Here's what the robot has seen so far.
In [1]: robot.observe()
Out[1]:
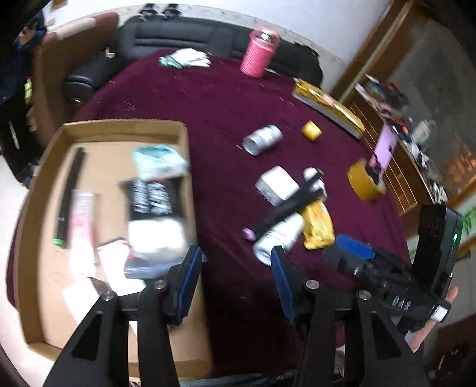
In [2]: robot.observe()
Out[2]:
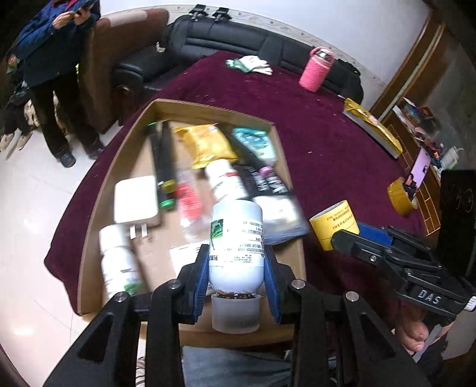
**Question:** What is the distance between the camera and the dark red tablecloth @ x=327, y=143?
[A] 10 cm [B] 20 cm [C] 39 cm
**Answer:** [C] 39 cm

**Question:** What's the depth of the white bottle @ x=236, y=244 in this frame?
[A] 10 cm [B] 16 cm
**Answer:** [A] 10 cm

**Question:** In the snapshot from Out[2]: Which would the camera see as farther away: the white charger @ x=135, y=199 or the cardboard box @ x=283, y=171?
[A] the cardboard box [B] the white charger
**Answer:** [A] the cardboard box

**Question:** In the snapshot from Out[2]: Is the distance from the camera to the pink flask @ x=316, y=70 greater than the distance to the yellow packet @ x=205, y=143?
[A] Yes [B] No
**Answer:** [A] Yes

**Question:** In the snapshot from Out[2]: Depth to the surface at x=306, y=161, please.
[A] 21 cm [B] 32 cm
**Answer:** [B] 32 cm

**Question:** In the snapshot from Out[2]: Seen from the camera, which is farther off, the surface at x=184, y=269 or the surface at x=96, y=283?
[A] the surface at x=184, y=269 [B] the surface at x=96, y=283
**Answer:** [B] the surface at x=96, y=283

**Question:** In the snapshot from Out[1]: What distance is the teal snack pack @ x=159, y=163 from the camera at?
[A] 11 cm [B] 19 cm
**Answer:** [B] 19 cm

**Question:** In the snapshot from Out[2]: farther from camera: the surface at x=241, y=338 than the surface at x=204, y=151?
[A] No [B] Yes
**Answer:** [A] No

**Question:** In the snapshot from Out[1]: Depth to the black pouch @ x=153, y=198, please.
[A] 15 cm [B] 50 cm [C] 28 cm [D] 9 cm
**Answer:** [A] 15 cm

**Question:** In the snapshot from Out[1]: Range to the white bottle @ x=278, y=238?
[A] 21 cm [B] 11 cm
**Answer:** [A] 21 cm

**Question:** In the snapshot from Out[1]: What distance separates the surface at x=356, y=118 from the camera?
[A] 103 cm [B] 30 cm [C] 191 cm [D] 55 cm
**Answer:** [D] 55 cm

